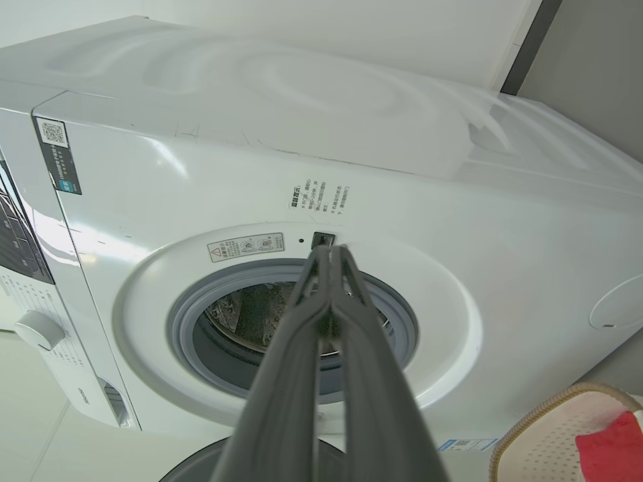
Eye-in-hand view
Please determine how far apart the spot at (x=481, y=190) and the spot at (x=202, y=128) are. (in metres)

0.243 m

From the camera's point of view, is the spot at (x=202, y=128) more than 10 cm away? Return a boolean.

True

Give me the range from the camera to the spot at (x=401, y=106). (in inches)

17.7 in

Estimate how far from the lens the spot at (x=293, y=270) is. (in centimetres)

36.9 cm

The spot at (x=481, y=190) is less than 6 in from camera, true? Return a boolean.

False

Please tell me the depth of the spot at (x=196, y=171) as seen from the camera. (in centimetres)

27.2 cm

